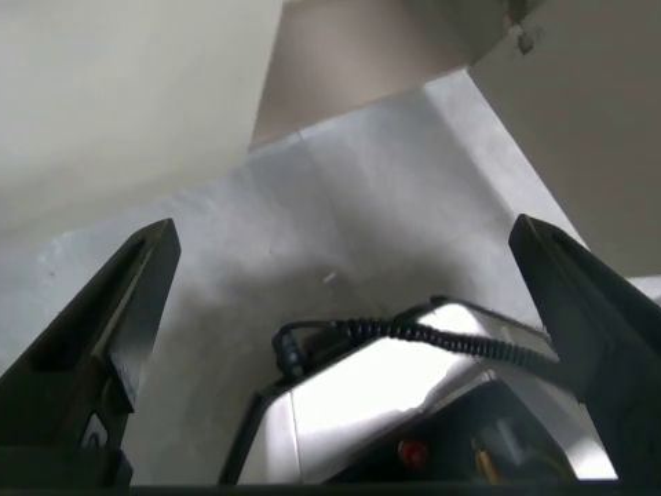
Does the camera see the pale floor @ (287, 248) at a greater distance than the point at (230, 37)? yes
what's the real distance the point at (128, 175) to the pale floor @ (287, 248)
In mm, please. The distance is about 299 mm.
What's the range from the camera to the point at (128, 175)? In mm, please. Depth: 413 mm.
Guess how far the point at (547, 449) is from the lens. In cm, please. It's about 52.8 cm away.
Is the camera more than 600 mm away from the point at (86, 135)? no
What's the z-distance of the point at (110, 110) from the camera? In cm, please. It's roughly 28.8 cm from the lens.
